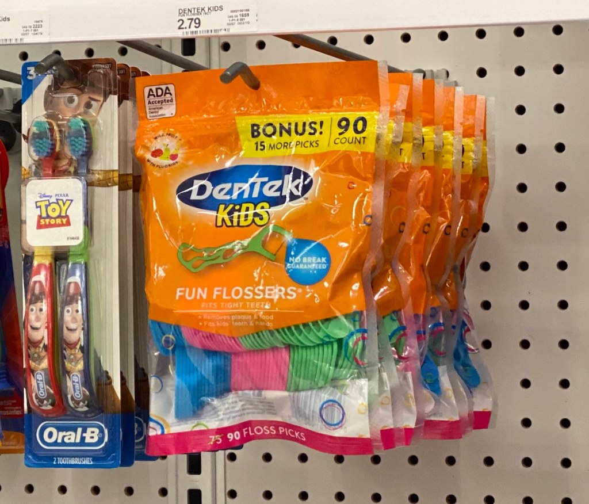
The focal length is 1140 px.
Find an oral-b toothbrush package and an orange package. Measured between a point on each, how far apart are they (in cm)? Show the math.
Oral-b toothbrush package: pixel (71, 264), depth ≈ 63.3 cm
Orange package: pixel (262, 253), depth ≈ 62.2 cm
Offset across the image ≈ 10.6 cm
Depth offset = 63.3 − 62.2 = 1.1 cm
Distance = √(offset across the image² + depth offset²) = √(10.6² + 1.1²) = 10.7 cm
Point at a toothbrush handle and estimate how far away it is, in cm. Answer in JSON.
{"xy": [42, 346], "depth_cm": 63.1}
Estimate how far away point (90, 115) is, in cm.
64.3
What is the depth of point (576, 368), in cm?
79.5
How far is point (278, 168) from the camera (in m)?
0.629
